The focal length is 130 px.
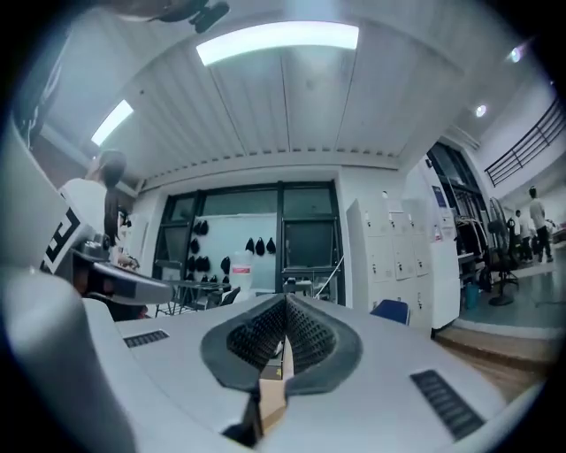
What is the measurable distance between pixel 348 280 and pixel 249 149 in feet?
9.127

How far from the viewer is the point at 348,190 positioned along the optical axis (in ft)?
7.039

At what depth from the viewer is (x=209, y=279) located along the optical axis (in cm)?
228.2

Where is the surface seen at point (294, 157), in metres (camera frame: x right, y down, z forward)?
(0.189, -1.329, 2.352)

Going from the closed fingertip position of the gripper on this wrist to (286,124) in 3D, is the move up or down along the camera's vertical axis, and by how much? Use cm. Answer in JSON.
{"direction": "up", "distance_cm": 165.3}

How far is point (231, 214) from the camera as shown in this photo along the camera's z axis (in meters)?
2.701

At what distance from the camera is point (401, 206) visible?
1.414m

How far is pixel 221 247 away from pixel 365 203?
2509 millimetres

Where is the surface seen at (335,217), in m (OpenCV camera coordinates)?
(0.915, -0.189, 2.334)

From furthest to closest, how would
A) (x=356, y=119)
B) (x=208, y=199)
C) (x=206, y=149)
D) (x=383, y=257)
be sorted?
(x=208, y=199)
(x=206, y=149)
(x=356, y=119)
(x=383, y=257)

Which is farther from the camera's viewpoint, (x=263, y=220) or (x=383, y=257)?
(x=263, y=220)

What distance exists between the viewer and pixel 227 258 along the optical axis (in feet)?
7.766

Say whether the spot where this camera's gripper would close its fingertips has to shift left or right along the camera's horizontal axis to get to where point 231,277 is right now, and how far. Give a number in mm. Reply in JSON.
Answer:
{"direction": "left", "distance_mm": 673}

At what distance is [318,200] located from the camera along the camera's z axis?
2648 mm

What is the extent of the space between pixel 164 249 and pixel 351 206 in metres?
3.998

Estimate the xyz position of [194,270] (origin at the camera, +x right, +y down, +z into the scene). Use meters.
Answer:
(-1.836, 0.862, 2.354)

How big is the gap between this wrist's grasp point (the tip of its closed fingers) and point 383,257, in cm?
159.2

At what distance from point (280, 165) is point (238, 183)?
102.8 cm

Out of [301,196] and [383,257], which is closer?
[383,257]

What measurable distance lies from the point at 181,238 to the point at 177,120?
2.363m

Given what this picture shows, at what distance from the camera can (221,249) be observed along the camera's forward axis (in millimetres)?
2442

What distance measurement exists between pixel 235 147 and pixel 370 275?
112.23 inches

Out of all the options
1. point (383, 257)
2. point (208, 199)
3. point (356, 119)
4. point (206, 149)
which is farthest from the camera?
point (208, 199)

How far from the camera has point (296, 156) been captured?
7.718ft

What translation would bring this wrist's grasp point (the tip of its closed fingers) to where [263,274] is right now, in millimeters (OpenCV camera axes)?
(-351, 753, 2109)

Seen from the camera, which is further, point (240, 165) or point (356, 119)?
point (240, 165)

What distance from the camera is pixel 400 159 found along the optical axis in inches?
84.29
